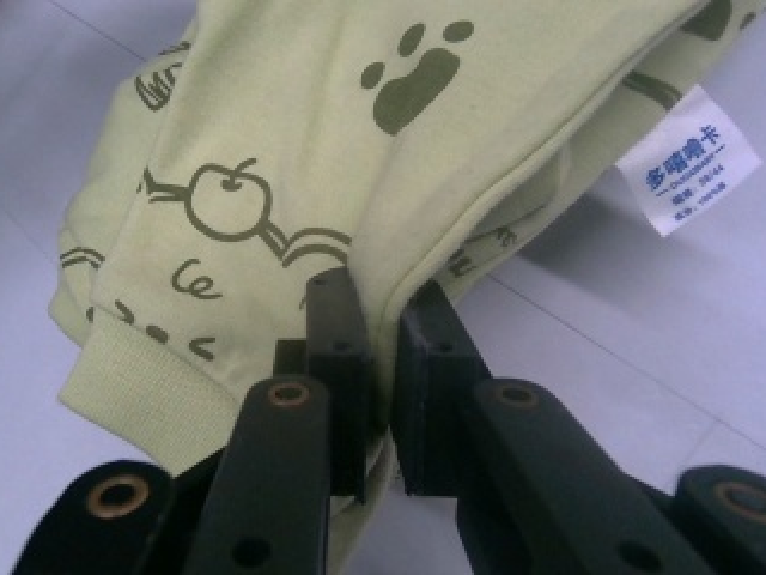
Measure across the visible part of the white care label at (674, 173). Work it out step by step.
Physical size ≈ 3.3 cm
Endpoints: (640, 206), (731, 121)
Size in pixels = √((731 − 640)² + (206 − 121)²) = 125 px
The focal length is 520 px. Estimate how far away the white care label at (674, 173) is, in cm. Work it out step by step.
Depth = focal length × physical size ÷ size in pixels = 520 × 3.3 ÷ 125 = 13.7 cm
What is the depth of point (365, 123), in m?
0.101
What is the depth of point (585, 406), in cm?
13.5
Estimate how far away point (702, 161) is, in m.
0.139
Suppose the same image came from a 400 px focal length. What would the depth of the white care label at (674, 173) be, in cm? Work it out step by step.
Depth = focal length × physical size ÷ size in pixels = 400 × 3.3 ÷ 125 = 10.6 cm
